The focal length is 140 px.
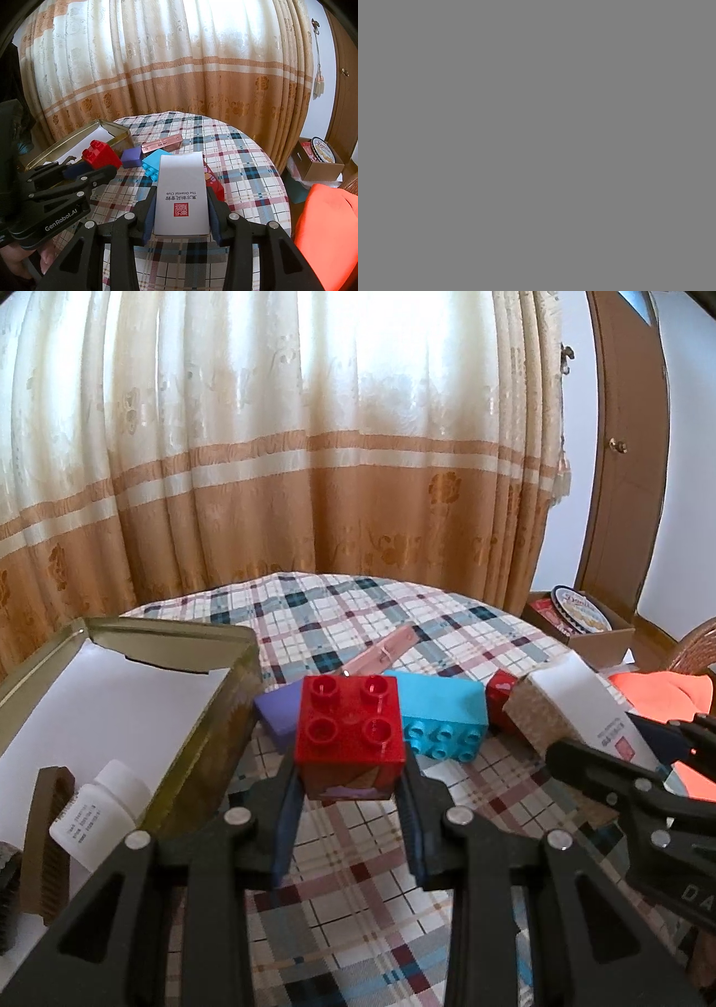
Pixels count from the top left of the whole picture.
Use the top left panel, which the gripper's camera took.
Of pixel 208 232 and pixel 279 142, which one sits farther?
pixel 279 142

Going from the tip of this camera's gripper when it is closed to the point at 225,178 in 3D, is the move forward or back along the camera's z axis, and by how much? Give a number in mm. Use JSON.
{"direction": "forward", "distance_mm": 57}

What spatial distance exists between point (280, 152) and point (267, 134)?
13.4 centimetres

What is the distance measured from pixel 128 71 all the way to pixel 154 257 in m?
0.671

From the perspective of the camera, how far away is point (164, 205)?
99 millimetres

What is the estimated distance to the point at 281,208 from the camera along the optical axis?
12.5cm

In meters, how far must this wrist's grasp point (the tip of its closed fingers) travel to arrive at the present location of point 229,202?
0.068

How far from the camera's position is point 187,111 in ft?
1.834

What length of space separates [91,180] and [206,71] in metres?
0.554

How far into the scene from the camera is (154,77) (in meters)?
0.506

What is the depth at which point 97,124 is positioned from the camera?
36.0 cm

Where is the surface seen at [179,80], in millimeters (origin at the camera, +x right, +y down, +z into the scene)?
(-5, -299, 501)

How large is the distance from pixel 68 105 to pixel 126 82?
46.8cm

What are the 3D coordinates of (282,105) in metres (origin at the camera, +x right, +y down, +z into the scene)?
(0.471, -0.226, 0.482)

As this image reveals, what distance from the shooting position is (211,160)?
0.226m

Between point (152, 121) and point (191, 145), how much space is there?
17.8 cm

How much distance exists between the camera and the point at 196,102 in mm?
540

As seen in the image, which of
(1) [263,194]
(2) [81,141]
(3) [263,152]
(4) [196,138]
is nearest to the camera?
(1) [263,194]

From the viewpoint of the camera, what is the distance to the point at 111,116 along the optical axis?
0.634 metres

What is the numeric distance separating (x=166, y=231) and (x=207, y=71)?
0.569 meters

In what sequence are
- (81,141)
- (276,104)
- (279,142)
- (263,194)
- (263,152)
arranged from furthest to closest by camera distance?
(279,142) > (276,104) > (81,141) > (263,152) > (263,194)

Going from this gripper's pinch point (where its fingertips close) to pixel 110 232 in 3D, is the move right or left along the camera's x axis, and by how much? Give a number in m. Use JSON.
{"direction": "left", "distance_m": 0.042}

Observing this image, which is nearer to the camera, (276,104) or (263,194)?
(263,194)

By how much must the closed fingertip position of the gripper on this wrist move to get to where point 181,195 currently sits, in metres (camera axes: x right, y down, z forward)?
(-0.001, -0.005, -0.027)

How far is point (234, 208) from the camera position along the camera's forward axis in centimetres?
14.5

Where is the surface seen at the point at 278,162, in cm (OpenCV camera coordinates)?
(57.3, 5.2, 66.0)

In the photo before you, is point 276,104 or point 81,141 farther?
point 276,104
